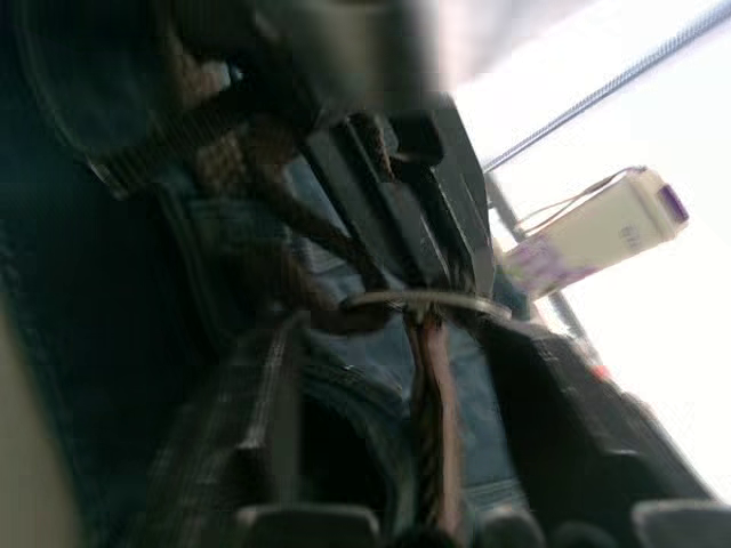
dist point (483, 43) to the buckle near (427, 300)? 5.9 cm
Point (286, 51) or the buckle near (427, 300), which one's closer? point (286, 51)
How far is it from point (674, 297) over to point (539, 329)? 73.2 cm
